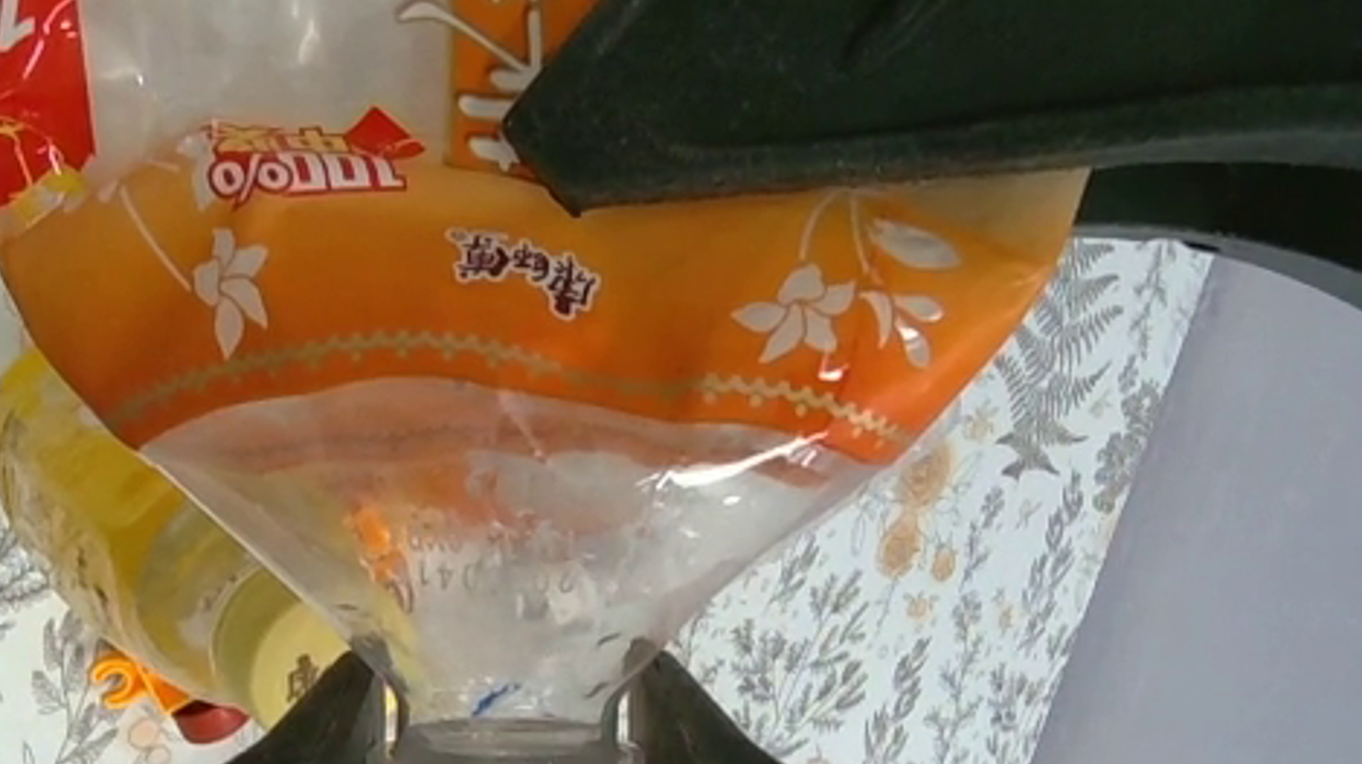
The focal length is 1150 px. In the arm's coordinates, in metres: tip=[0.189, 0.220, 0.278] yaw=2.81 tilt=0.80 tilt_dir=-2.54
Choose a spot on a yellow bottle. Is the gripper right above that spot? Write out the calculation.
Yellow bottle: pixel (149, 573)
Going straight down, the gripper lands at: (89, 384)
Error right in the picture: about -0.025 m (measured parallel to the ground, though from here the point appears right of the landing spot)
Error up in the picture: about -0.010 m
Picture right, in the arm's axes = (cos(yaw), sin(yaw)) = (cos(2.81), sin(2.81)) = (-0.946, 0.326)
Picture up, in the arm's axes = (-sin(yaw), cos(yaw)) = (-0.326, -0.946)
Move = error right * picture right + error up * picture up = -0.025 * (-0.946, 0.326) + (-0.010) * (-0.326, -0.946) = (0.027, 0.001) m
Target = tip + move = (0.189, 0.220) + (0.027, 0.001) = (0.216, 0.221) m
Distance to move = sqrt(0.027^2 + 0.001^2) = 0.027 m
Lined up (within 0.02 m)? 0.027 >= 0.02, so no
